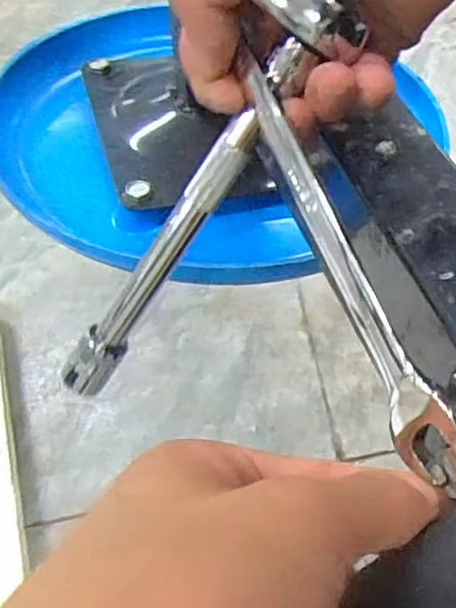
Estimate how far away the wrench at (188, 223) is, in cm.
23.5
